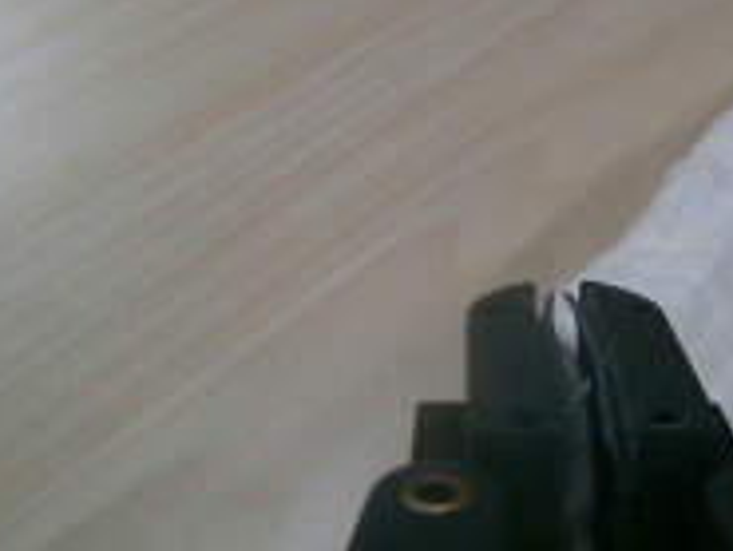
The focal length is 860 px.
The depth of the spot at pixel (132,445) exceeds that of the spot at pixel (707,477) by 8.7 cm.
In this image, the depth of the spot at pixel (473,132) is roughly 21.9 cm.
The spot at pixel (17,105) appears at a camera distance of 21.2 cm.
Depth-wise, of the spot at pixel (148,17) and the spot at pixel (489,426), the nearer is the spot at pixel (489,426).
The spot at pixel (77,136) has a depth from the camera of 20.7 cm.
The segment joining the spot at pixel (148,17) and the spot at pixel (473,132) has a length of 9.1 cm.
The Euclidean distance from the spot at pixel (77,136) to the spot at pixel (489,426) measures 15.7 cm.
